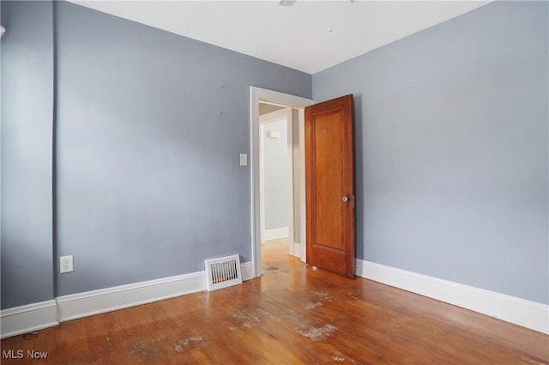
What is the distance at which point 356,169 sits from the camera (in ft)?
11.6

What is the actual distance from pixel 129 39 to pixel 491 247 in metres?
3.54

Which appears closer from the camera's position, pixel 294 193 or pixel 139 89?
pixel 139 89

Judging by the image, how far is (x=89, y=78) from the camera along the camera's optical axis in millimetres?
2465

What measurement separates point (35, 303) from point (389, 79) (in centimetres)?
368

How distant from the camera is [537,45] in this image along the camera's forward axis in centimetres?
220

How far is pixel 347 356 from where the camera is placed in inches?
73.4

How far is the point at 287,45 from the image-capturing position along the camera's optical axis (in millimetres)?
3148

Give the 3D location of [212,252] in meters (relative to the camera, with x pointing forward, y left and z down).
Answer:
(3.12, 0.65, 0.73)

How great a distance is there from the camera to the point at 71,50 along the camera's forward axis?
239cm

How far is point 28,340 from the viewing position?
6.71ft

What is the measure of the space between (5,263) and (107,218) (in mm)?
692

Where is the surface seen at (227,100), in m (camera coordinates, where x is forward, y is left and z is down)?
(3.24, 0.50, -0.89)

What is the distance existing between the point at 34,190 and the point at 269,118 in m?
3.28

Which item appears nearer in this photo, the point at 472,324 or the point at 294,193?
the point at 472,324

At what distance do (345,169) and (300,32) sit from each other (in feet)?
4.89

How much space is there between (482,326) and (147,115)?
3.23 m

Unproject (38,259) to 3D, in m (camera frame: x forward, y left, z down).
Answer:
(2.21, 1.74, 0.57)

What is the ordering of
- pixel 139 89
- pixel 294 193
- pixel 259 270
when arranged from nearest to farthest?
1. pixel 139 89
2. pixel 259 270
3. pixel 294 193

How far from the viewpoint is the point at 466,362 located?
5.95 feet

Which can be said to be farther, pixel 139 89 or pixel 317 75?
pixel 317 75

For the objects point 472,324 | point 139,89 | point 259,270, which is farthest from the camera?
point 259,270

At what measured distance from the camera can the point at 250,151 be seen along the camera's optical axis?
339cm
